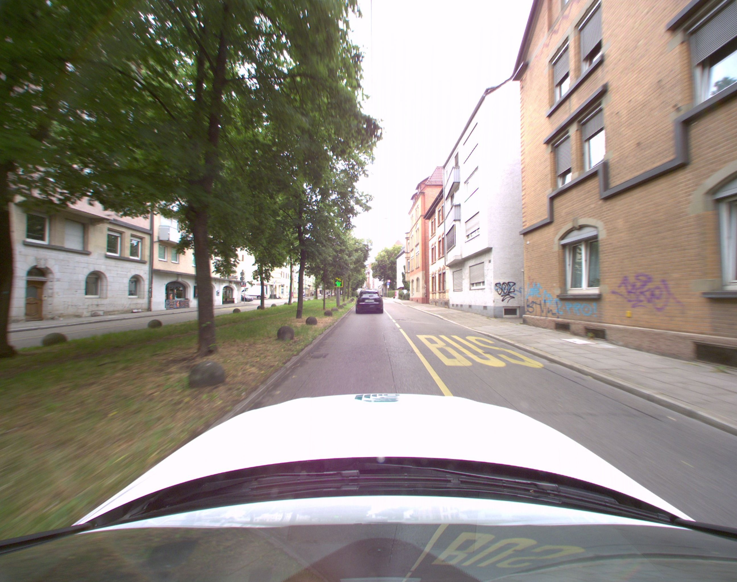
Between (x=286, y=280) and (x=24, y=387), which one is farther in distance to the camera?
(x=286, y=280)

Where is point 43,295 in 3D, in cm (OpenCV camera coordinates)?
(-1895, 33, 1584)

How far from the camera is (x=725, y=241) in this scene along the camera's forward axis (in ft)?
17.6

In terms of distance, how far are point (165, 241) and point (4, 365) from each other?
75.5 ft

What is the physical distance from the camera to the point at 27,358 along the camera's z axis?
5.85 metres

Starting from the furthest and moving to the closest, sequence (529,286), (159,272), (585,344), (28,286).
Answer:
(159,272)
(28,286)
(529,286)
(585,344)

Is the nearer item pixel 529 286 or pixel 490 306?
pixel 529 286

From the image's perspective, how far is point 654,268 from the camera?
637 cm

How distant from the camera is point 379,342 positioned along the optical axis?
27.2ft

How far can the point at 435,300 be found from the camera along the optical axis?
29051 mm

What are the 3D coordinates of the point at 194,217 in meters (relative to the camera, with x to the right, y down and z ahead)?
(-3.82, -1.52, 5.88)

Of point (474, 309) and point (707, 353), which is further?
point (474, 309)

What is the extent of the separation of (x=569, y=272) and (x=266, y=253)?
14394 mm

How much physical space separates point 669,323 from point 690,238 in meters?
1.82

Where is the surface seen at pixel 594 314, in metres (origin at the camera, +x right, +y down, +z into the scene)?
(6.52, 0.73, 8.14)

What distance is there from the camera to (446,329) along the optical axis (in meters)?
11.4

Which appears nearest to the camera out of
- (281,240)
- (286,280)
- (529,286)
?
(529,286)

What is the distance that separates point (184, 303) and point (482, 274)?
90.6 ft

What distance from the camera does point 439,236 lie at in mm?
26413

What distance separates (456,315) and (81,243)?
24165mm

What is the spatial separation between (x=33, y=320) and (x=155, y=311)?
705cm

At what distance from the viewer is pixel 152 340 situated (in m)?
8.31

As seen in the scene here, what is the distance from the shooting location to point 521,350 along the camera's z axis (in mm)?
7449
